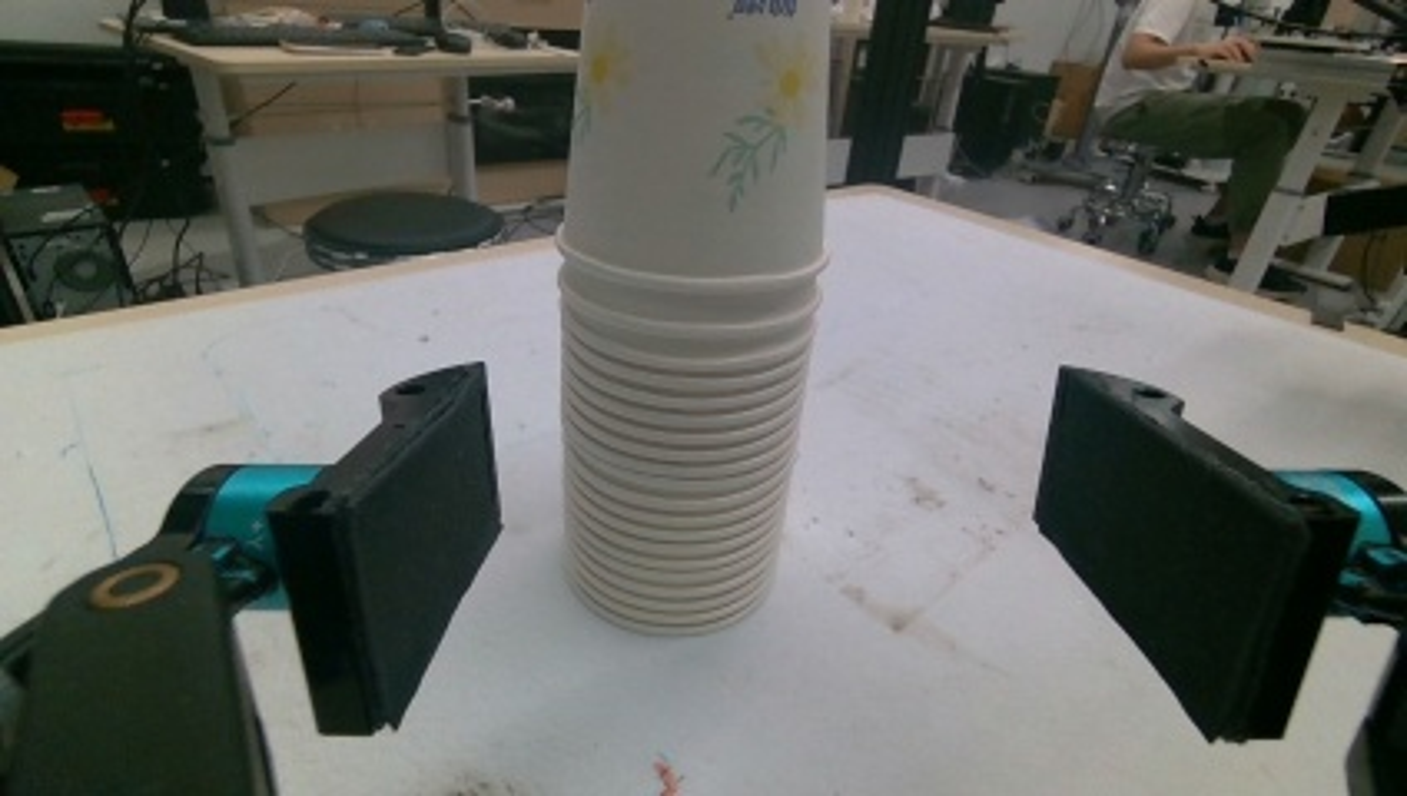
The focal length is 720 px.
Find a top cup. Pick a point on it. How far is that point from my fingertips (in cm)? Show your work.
Where the fingertips would meet: at (770, 437), depth ~ 11.2 cm
Top cup: at (695, 174), depth ~ 15.7 cm
Forward = object depth - fingertip depth = 15.7 - 11.2 = 4.5 cm
Right of the fingertips ~ -1.2 cm
Down from the fingertips ~ -5.5 cm
Total distance = sqrt(forward**2 + right**2 + down**2) = sqrt(4.5**2 + (-1.2)**2 + (-5.5)**2) = 7.2 cm
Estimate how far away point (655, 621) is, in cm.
21.5
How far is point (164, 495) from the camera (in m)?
0.25
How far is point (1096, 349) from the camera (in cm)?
44.0
